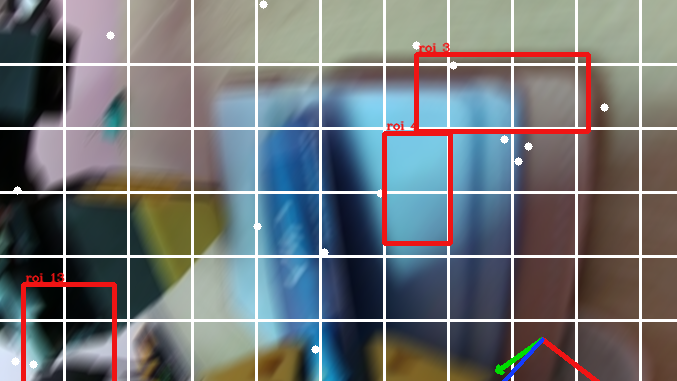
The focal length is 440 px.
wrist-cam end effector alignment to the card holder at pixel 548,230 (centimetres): right 4 / up 4
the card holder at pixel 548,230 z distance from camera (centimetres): 7
